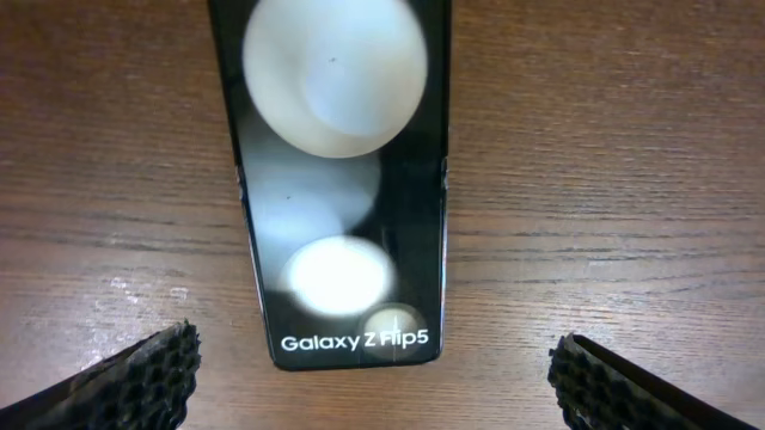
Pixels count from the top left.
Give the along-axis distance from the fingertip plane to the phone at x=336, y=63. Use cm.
Approx. 5.5 cm.
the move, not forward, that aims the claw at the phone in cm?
Left by 1.3 cm, up by 6.2 cm.
